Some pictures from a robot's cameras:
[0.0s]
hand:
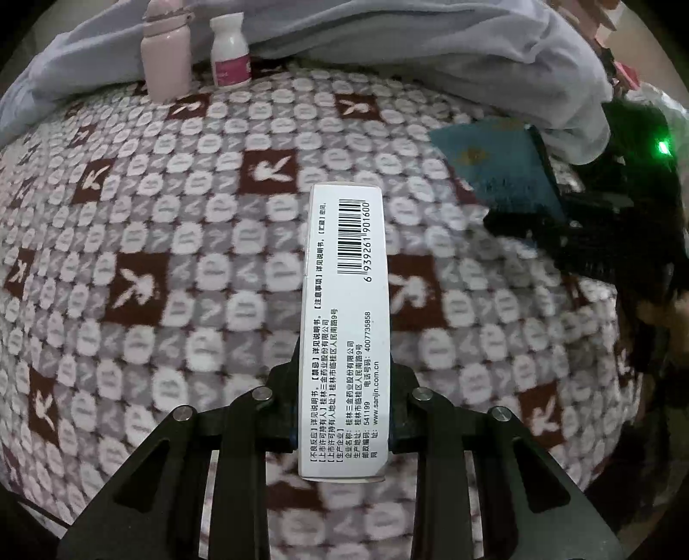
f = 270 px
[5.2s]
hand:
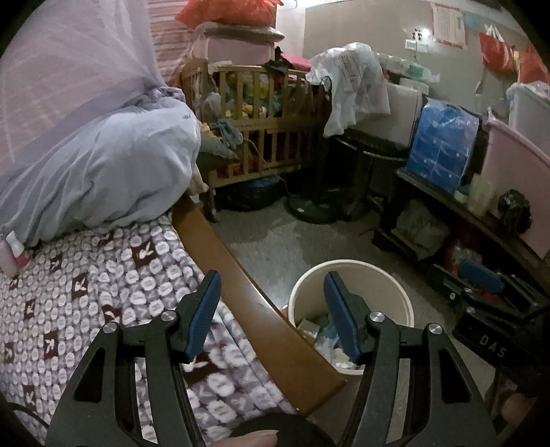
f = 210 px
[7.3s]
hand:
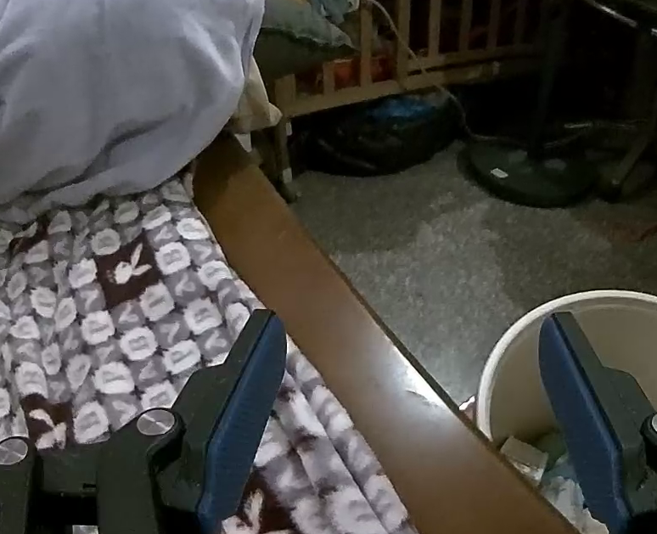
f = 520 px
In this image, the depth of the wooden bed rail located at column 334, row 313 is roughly 353 millimeters.
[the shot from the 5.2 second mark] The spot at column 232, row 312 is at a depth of 271 millimeters.
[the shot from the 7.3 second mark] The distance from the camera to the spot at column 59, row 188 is 430 millimeters.
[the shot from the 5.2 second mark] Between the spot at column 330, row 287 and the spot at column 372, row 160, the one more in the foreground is the spot at column 330, row 287.
